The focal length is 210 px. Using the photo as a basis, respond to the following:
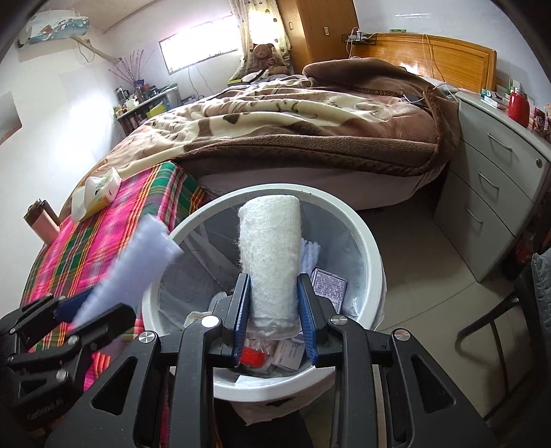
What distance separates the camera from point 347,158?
464mm

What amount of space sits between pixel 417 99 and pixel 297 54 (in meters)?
1.83

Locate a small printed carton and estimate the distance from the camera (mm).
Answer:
(327, 286), 197 mm

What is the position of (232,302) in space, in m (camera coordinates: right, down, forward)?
(-0.017, 0.034, 0.092)

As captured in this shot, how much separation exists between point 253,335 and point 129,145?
4.093 ft

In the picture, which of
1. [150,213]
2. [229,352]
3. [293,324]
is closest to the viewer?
[229,352]

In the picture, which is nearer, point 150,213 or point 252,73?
point 150,213

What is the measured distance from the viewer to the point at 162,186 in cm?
36.8

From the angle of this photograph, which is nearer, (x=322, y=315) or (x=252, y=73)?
(x=322, y=315)

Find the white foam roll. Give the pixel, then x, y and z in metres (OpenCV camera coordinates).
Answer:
(270, 255), at (0.000, 0.015, 0.121)

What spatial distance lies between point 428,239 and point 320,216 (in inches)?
29.18

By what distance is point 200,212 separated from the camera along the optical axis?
0.26 meters

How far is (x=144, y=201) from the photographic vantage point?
334mm

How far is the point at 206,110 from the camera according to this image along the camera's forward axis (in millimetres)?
906

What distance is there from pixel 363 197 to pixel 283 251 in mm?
503

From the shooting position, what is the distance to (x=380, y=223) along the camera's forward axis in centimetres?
80.9

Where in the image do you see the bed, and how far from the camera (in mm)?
(310, 114), 589 mm

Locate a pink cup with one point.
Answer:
(43,224)

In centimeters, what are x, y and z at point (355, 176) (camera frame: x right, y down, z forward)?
(21.2, -13.1, 49.1)

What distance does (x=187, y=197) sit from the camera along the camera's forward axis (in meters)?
0.45

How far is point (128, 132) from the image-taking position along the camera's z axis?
6.400ft
